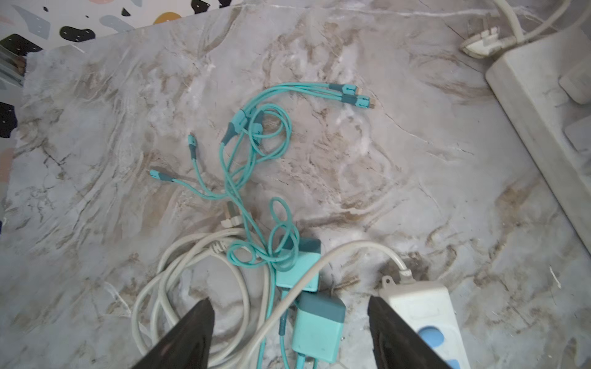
How far sideways, vertically and forward or back is the teal charger plug at pixel column 321, row 310 from the tool tip? Use a full sentence.
Answer:
The teal charger plug at pixel column 321, row 310 is 1.0 in to the right, 3.2 in down and 2.2 in forward.
